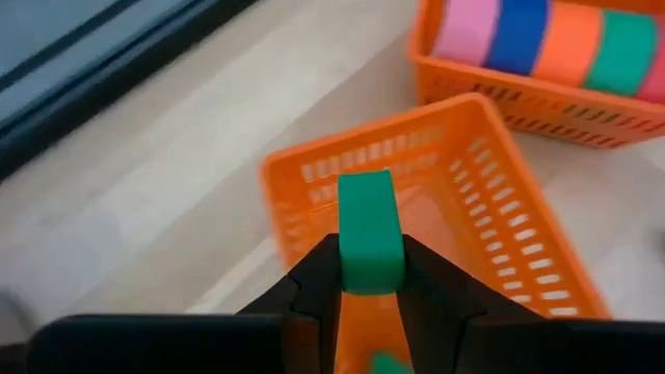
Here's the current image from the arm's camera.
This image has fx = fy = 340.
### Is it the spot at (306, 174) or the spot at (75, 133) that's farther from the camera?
The spot at (75, 133).

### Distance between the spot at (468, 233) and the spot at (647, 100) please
10.8 centimeters.

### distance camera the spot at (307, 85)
23.4 centimeters.

